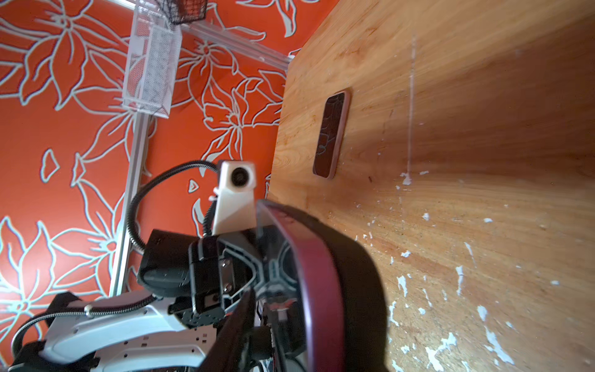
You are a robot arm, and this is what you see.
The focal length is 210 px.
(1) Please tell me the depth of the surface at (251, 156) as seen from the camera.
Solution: 78.2 cm
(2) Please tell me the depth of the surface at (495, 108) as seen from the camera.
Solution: 17.2 cm
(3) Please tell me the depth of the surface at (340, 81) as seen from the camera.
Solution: 40.6 cm
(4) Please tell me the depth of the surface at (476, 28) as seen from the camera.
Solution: 19.5 cm
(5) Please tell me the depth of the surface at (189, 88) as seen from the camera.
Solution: 69.3 cm
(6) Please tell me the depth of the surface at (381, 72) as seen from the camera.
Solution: 30.4 cm
